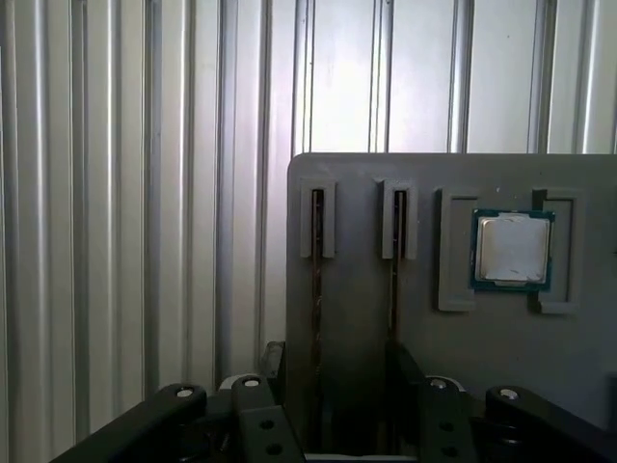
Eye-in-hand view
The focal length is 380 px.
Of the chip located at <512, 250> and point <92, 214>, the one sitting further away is point <92, 214>.
